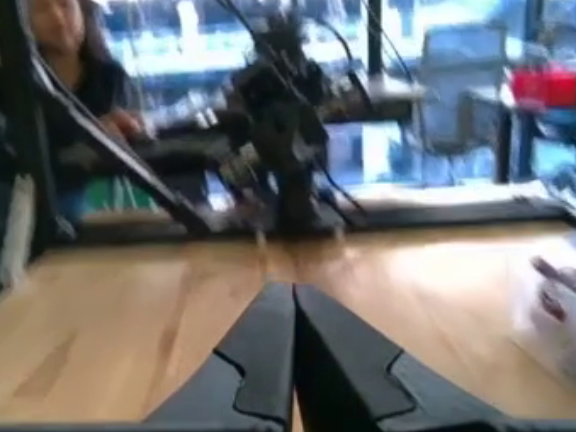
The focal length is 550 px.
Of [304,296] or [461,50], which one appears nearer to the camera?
[304,296]

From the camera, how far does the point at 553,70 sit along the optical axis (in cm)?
228.7

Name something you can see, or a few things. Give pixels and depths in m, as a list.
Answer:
- person (68,63): 1.564 m

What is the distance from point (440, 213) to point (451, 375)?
39.0 centimetres

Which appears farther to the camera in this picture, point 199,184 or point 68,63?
point 68,63

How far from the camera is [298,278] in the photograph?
2.105 feet

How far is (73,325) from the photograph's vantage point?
1.809ft

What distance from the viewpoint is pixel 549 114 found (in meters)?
2.318

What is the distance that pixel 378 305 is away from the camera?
0.571 meters

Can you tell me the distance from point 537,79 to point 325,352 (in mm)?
2496

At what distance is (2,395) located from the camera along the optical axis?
0.440 m

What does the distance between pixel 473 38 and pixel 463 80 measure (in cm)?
25.3

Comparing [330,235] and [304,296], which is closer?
[304,296]

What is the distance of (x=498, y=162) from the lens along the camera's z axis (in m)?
2.804

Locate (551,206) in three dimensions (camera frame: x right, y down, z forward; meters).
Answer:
(0.365, -0.013, 0.797)

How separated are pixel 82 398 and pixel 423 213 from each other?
0.545 meters

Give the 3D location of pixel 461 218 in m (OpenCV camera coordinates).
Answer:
(0.240, 0.003, 0.790)

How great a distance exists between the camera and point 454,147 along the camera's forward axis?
3373 mm
